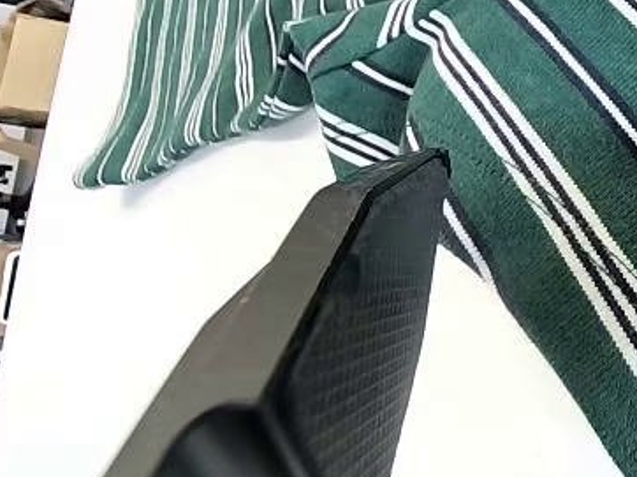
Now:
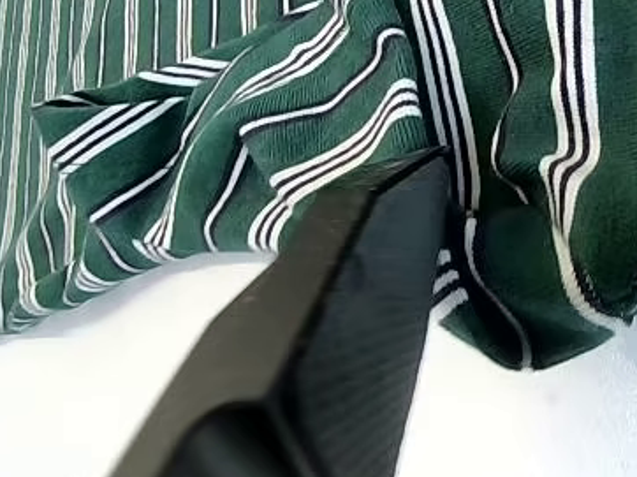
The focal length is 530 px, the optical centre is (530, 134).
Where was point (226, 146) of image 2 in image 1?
moved
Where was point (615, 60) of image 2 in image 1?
moved
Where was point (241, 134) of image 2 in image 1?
moved
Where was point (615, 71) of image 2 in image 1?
moved
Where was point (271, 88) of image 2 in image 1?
moved
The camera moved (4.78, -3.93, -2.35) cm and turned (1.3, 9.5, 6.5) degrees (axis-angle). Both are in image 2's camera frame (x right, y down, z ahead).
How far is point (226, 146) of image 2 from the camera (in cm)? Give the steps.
Match in image 1: it moved, so can't triangulate
Depth by eye: about 15.3 cm
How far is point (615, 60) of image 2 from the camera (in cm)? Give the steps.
Match in image 1: it moved, so can't triangulate
Depth by eye: about 10.0 cm
